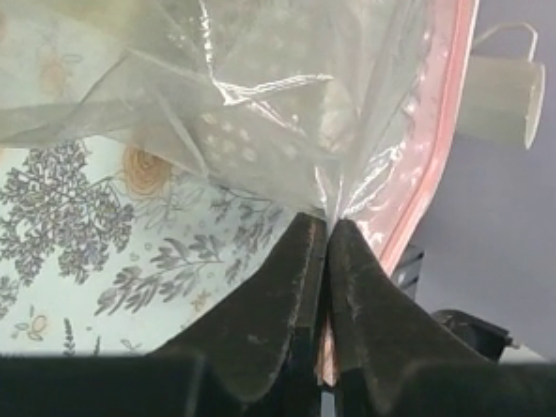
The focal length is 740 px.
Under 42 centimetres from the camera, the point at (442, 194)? no
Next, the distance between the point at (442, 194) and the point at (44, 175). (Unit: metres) approximately 0.61 metres
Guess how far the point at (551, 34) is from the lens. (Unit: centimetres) approximately 76 centimetres
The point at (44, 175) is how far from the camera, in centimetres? approximately 30 centimetres
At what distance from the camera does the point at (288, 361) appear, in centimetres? approximately 8 centimetres
